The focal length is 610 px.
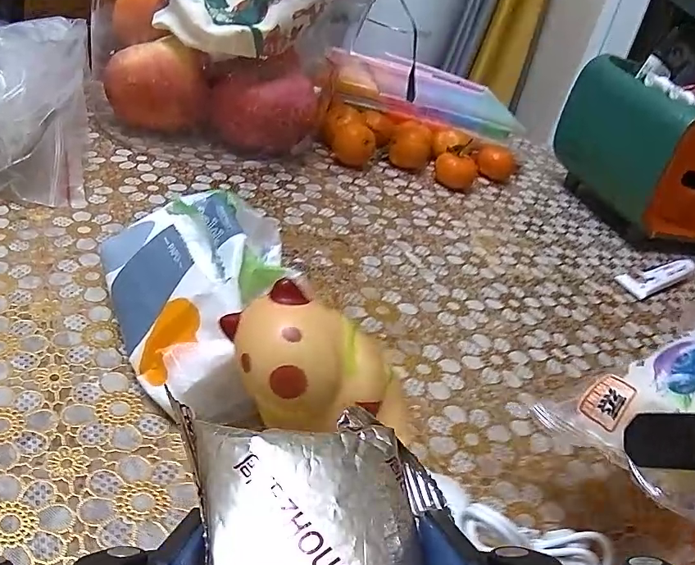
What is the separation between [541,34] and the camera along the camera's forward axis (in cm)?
162.0

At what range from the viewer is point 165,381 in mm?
228

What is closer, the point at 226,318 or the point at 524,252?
the point at 226,318

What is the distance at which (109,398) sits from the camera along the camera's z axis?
236 millimetres

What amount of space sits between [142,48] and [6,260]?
0.675 feet

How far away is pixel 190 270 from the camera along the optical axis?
0.796 ft

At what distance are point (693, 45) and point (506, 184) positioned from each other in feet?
5.568

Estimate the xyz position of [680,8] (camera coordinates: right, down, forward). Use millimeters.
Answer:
(1045, -902, 1601)

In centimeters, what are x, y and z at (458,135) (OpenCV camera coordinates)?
(10.0, -13.5, 54.3)

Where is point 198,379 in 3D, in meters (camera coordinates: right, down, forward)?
(-0.055, 0.035, 0.222)

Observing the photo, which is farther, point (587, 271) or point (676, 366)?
point (587, 271)

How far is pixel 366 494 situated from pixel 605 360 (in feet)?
0.890

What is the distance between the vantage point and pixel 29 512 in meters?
0.182

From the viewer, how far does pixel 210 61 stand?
42.3cm

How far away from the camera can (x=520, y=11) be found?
151.7 centimetres

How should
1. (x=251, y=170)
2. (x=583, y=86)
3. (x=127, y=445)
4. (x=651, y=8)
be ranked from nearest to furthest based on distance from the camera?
(x=127, y=445) → (x=251, y=170) → (x=583, y=86) → (x=651, y=8)

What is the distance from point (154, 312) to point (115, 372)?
0.109 ft

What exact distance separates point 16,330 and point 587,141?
514mm

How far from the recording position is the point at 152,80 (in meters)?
0.415

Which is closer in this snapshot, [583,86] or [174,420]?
[174,420]

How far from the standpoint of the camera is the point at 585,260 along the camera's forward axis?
0.478 m

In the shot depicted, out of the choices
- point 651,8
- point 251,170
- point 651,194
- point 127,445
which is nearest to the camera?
point 127,445

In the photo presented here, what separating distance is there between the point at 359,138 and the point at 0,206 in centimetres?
26.9
